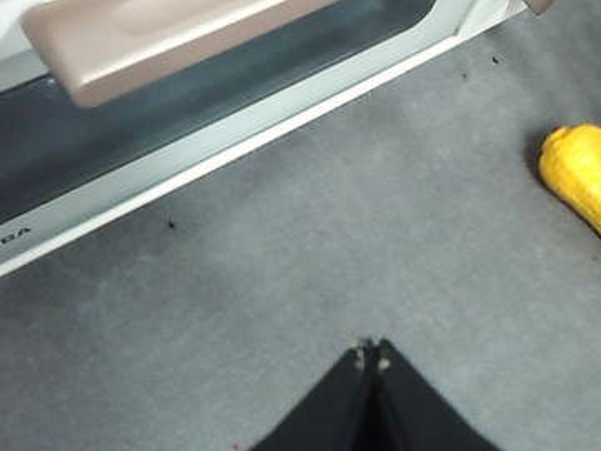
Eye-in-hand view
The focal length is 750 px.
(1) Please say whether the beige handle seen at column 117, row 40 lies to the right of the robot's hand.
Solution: no
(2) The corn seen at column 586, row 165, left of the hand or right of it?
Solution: right
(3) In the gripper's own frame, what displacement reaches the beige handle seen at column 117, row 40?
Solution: 2.5in to the left, 1.8in up and 3.4in forward
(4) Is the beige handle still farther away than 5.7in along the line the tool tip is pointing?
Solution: no
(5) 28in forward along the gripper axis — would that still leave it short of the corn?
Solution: no
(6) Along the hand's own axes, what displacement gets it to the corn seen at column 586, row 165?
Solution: 4.5in to the right, 1.9in down and 11.2in forward
